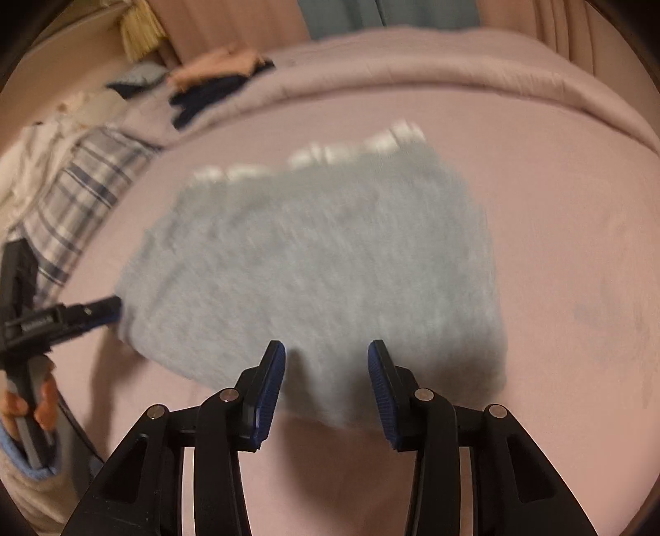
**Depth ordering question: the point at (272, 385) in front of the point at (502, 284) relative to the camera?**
yes

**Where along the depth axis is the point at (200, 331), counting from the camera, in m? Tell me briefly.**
0.200 meters, roughly.

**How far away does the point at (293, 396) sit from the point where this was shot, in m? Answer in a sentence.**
The point at (293, 396) sits about 0.153 meters away.

